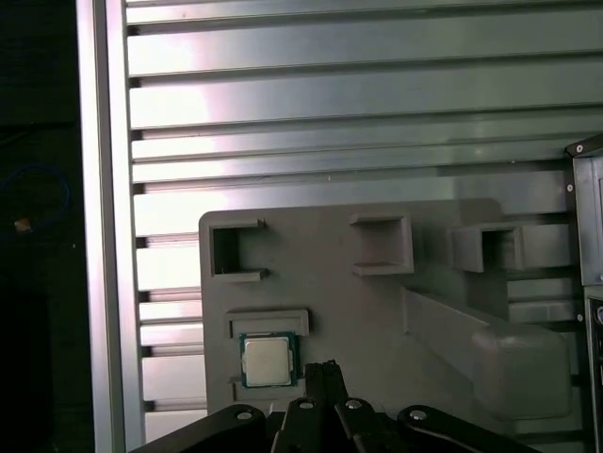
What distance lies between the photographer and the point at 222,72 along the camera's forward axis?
10.93 inches

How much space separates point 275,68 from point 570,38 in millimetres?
223

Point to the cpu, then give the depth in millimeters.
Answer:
(267, 359), 250 millimeters

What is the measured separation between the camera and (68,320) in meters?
1.117

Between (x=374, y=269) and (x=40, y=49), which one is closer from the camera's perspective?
(x=374, y=269)

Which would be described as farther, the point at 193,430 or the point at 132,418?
the point at 132,418

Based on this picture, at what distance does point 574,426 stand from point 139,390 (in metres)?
0.318

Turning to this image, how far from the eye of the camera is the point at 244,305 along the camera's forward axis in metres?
0.265

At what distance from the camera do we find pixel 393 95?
27.6cm

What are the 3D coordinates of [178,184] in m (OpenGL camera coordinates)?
(-0.092, 0.035, -0.277)

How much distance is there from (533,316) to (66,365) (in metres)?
1.263

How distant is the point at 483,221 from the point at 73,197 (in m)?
1.201

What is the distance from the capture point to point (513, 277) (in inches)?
10.77

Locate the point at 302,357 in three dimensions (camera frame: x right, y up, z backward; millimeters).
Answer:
(1, -89, -264)

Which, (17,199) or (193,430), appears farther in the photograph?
(17,199)

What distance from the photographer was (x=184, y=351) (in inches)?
10.70

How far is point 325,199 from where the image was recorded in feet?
0.898

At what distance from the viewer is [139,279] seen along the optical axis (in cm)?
27.3
